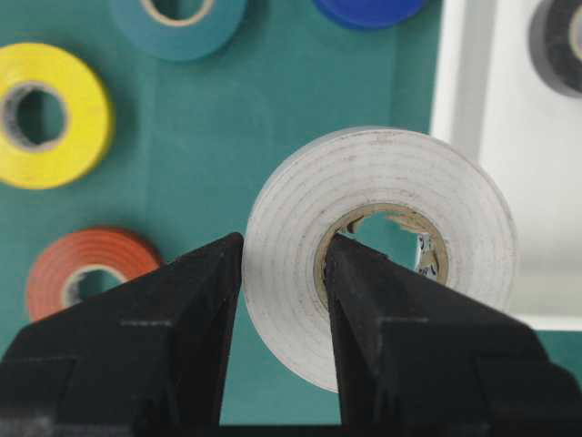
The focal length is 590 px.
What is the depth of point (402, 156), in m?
0.15
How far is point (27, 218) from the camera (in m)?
0.32
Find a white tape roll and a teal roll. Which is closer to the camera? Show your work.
White tape roll: at (352, 173), depth ≈ 14.7 cm
Teal roll: at (191, 38), depth ≈ 29.3 cm
Comparison: 14.7 < 29.3
Answer: white tape roll
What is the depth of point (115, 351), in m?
0.08
